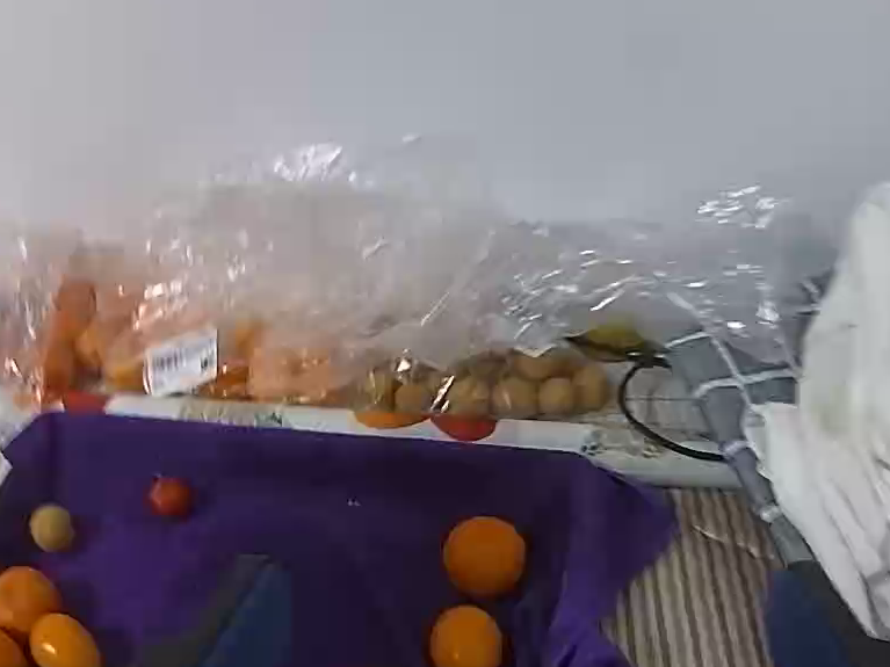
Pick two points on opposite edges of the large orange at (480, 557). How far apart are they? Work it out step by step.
Physical size ≈ 3.8 cm
Edge pixels: (443, 557), (525, 557)
Size in pixels = 525 − 443 = 82 px
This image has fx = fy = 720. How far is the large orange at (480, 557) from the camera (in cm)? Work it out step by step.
Depth = focal length × physical size ÷ size in pixels = 720 × 3.8 ÷ 82 = 33.4 cm
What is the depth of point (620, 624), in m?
0.33
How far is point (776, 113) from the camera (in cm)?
42.5
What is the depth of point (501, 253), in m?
0.40
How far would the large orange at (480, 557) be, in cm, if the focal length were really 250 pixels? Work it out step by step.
Depth = focal length × physical size ÷ size in pixels = 250 × 3.8 ÷ 82 = 11.6 cm
